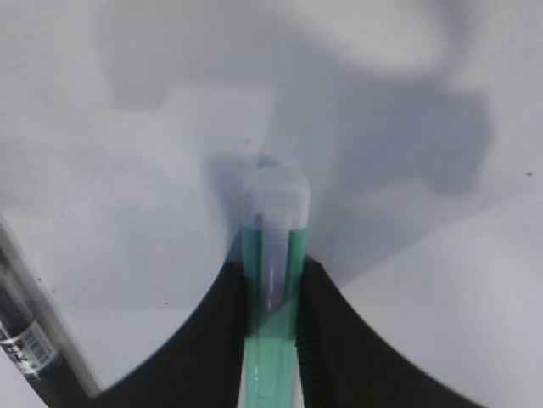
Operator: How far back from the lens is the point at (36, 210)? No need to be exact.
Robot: About 107 millimetres.
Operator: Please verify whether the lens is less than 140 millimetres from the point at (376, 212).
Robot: Yes.
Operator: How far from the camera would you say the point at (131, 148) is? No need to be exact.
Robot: About 97 millimetres.
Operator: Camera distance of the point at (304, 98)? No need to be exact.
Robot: About 91 millimetres.
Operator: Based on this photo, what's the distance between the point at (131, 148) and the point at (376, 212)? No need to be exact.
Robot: About 63 millimetres.
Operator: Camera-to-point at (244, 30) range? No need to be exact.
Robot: About 83 millimetres.
